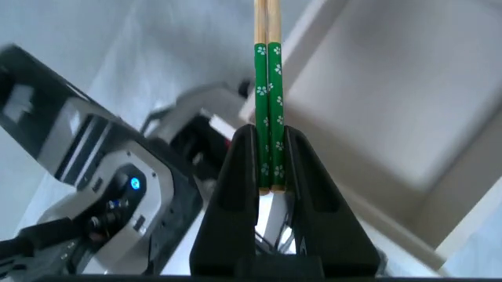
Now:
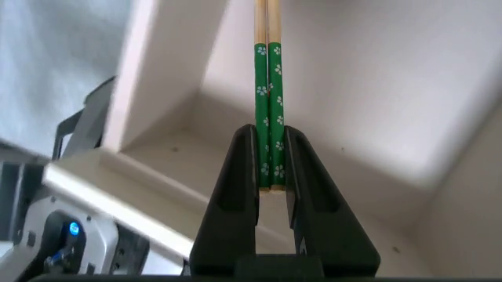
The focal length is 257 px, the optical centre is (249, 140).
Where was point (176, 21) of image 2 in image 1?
[293, 56]
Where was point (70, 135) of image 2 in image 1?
[157, 122]
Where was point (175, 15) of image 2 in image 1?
[294, 53]
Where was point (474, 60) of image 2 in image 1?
[465, 113]
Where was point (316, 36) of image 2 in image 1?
[367, 81]
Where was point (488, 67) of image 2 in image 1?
[473, 119]
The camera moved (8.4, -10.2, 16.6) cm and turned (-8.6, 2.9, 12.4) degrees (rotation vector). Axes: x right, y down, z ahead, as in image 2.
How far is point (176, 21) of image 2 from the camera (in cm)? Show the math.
In image 1: (293, 56)
Lens distortion: small
Without the rotation = (293, 56) rotated by (8.6, -2.9, -12.4) degrees = (258, 5)
Shift in x = 258 - 176 = 82 px
Pixels from centre = 258 - 249 = 9 px
Depth = (focal length * move right - pixels from centre * move ahead) / shift = (257 * 8.4 - 9 * 16.6) / 82 = (2158.8 - 149.4) / 82 = 2009.4 / 82 = 24.5 cm
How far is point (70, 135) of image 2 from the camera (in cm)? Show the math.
In image 1: (157, 122)
Lens distortion: small
Without the rotation = (157, 122) rotated by (8.6, -2.9, -12.4) degrees = (134, 105)
Shift in x = 134 - 70 = 64 px
Pixels from centre = 134 - 249 = -115 px
Depth = (focal length * move right - pixels from centre * move ahead) / shift = (257 * 8.4 - (-115) * 16.6) / 64 = (2158.8 - (-1909)) / 64 = 4067.8 / 64 = 63.6 cm
